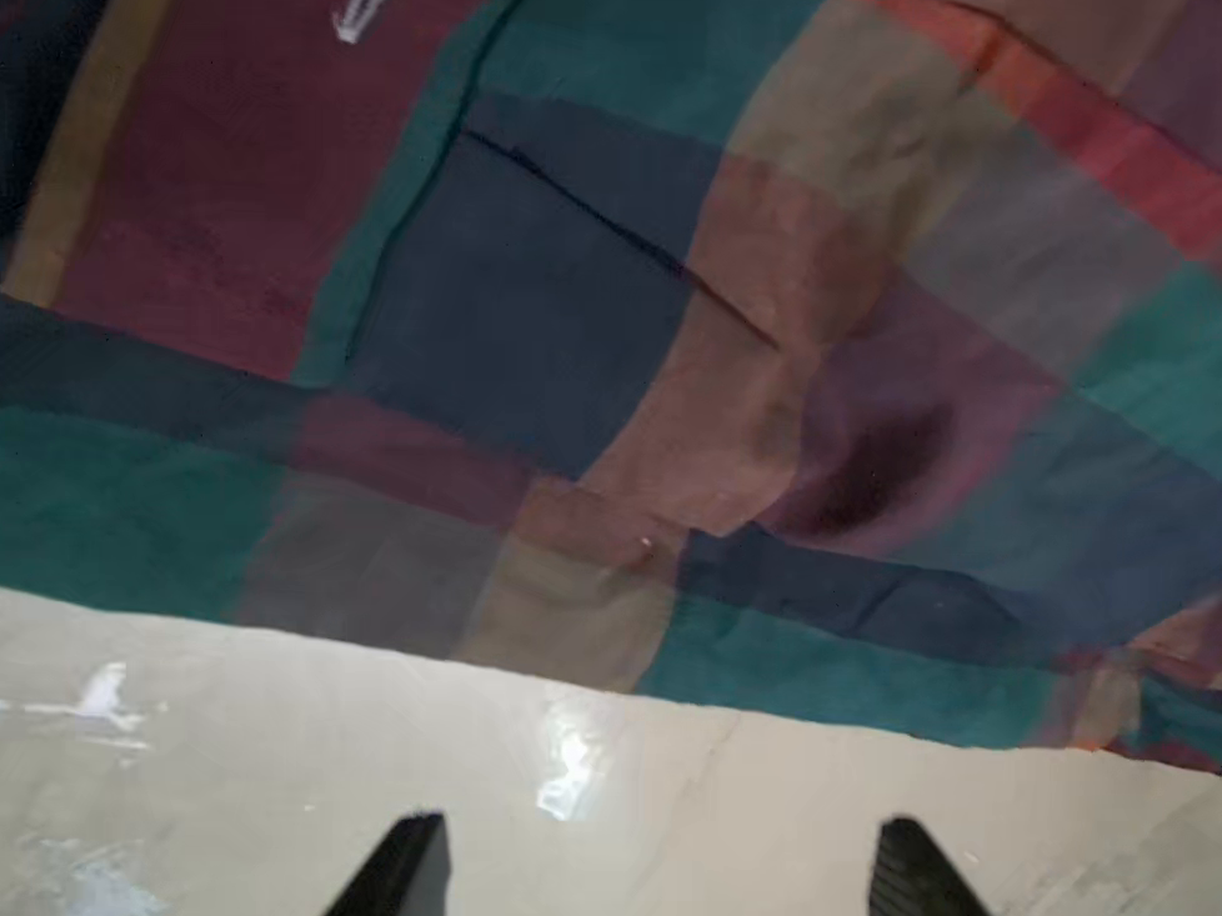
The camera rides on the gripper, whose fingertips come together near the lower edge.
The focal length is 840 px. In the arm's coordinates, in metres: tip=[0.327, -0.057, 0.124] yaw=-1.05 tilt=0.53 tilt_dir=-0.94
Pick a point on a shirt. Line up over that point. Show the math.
Shirt: at (676, 245)
Where the gripper would land: (409, 481)
Offset right in the picture ≈ 0.056 m
Offset up in the picture ≈ 0.041 m
Picture right, in the arm's axes = (cos(yaw), sin(yaw)) = (cos(-1.05), sin(-1.05)) = (0.498, -0.867)
Picture up, in the arm's axes = (-sin(yaw), cos(yaw)) = (0.867, 0.498)
Move = offset right * picture right + offset up * picture up = 0.056 * (0.498, -0.867) + 0.041 * (0.867, 0.498) = (0.063, -0.028) m
New position = tip + move = (0.327, -0.057) + (0.063, -0.028) = (0.390, -0.085) m
Distance to move = sqrt(0.063^2 + (-0.028)^2) = 0.069 m
Lined up to begin with (within 0.02 m)? 0.069 >= 0.02, so no
